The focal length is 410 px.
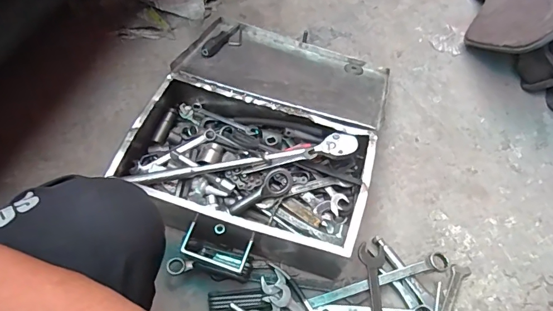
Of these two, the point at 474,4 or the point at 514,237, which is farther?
the point at 474,4

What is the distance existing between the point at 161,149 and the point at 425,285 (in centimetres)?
52.1

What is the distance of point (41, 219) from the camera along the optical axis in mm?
353

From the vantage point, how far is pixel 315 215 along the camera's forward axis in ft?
2.293

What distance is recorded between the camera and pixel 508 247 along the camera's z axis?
2.374 ft

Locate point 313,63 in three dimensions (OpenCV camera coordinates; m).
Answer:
(0.083, -0.206, 0.915)

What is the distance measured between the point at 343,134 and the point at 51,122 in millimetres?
589

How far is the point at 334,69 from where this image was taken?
0.902 m

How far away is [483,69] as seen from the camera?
955 millimetres

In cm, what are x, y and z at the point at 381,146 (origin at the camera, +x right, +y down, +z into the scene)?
(21.2, -1.9, 83.0)

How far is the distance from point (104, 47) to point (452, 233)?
84.0 centimetres

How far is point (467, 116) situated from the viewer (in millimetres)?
879

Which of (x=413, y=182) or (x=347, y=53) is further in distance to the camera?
(x=347, y=53)

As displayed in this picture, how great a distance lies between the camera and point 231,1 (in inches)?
41.21

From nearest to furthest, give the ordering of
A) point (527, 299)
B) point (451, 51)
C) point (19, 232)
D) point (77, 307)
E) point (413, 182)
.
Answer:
point (77, 307) < point (19, 232) < point (527, 299) < point (413, 182) < point (451, 51)

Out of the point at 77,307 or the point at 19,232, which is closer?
the point at 77,307

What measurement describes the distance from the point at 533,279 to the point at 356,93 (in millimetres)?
453

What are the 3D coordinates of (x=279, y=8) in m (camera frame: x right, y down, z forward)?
(0.008, -0.376, 1.045)

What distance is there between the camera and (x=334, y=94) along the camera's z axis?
810 mm

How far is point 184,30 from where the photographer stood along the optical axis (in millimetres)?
984

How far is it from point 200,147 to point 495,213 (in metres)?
0.556

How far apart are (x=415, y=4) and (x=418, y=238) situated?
65.1 cm

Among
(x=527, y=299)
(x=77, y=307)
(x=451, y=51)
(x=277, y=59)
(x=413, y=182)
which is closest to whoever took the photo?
(x=77, y=307)
